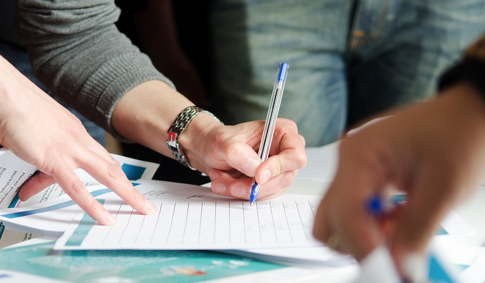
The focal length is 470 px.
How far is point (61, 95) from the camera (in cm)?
64.1
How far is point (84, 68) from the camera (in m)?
0.610
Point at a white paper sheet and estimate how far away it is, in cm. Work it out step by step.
Pixel: (198, 223)
Opposite edges: (70, 227), (314, 217)
Apparent size = √((314 - 70)² + (227 - 217)²) = 244 px
True size ≈ 22.5 cm
Distance = focal length · true size / apparent size = 470 · 22.5 / 244 = 43.3 cm
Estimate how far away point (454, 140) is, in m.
0.264
